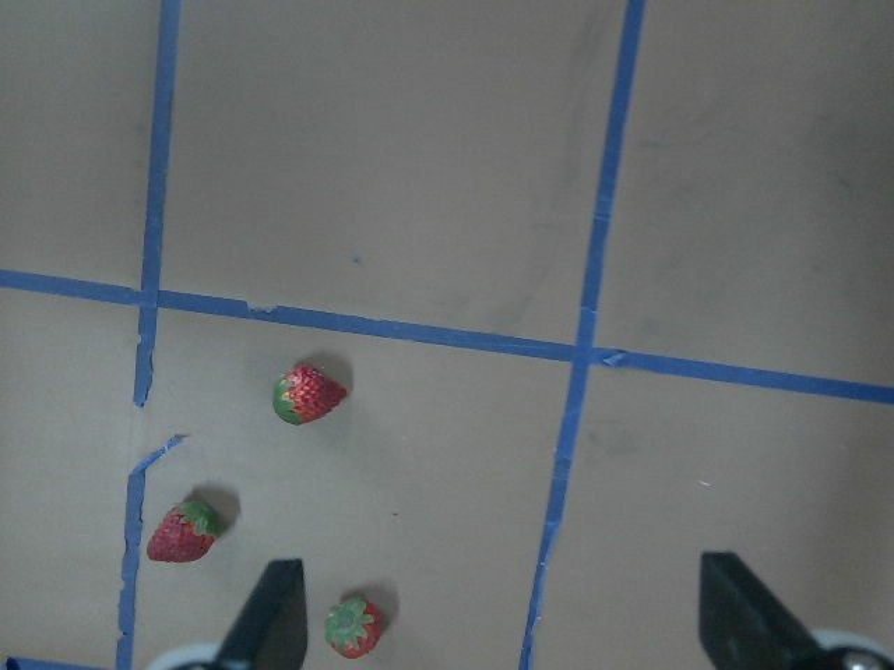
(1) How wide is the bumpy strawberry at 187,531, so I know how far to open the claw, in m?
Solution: About 0.03 m
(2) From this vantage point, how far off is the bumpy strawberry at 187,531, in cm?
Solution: About 35 cm
